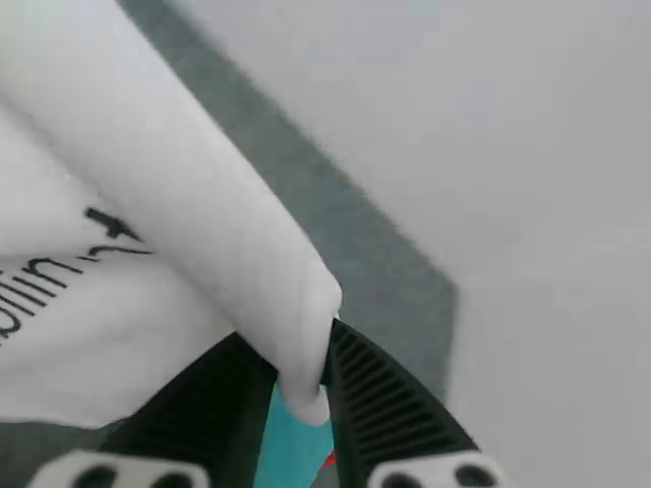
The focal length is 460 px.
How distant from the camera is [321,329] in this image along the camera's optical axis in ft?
0.405

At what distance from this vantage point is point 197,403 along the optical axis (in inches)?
3.59

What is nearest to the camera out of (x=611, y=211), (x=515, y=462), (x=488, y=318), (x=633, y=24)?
(x=633, y=24)

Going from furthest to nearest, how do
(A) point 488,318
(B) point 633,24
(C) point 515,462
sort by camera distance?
(A) point 488,318
(C) point 515,462
(B) point 633,24

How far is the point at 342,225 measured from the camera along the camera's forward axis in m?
0.558

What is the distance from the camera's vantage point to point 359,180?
2.005 feet

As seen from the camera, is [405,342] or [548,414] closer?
[548,414]

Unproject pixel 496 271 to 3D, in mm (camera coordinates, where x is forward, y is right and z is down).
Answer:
(689, 241, 41)

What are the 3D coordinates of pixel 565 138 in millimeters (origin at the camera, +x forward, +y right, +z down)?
(513, 255, -118)

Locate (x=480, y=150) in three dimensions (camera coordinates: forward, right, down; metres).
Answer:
(0.551, 0.173, -0.112)

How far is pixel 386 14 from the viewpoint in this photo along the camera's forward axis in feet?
1.521

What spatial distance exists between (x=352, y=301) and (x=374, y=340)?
0.054 m

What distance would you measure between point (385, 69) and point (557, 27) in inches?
6.75

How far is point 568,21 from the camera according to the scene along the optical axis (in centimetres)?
42.8

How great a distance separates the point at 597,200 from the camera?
560 mm

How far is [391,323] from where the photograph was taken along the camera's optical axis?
0.569 metres

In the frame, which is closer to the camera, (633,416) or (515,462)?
(633,416)

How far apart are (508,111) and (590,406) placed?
32.8cm

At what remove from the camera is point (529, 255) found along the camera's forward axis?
0.654m

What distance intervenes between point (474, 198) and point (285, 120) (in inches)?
10.43

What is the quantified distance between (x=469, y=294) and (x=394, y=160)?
253mm

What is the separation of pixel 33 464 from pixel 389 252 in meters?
0.436
